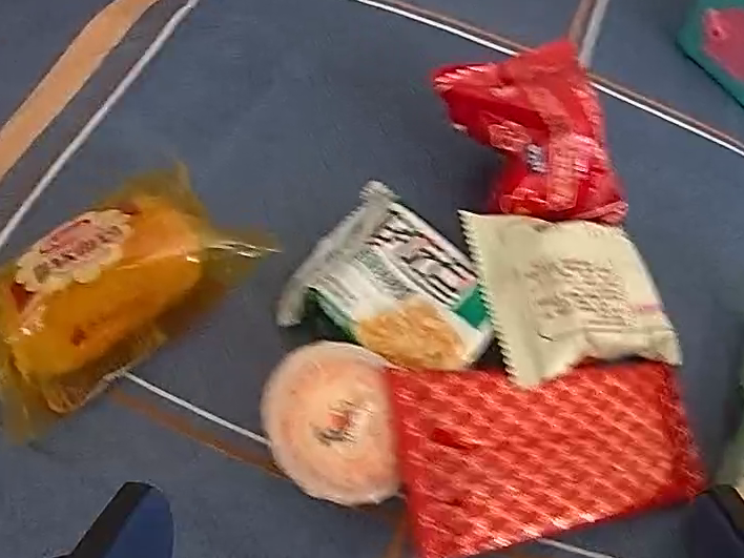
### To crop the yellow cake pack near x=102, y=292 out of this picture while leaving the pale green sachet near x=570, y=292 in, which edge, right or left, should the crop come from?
Left

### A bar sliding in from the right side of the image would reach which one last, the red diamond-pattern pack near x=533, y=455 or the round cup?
The round cup

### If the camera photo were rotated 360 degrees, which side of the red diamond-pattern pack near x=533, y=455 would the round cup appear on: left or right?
Left

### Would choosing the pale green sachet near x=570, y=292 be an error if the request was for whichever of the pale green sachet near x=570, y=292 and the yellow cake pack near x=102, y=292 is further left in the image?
Yes

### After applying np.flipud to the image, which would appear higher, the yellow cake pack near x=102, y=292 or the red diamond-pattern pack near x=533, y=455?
The red diamond-pattern pack

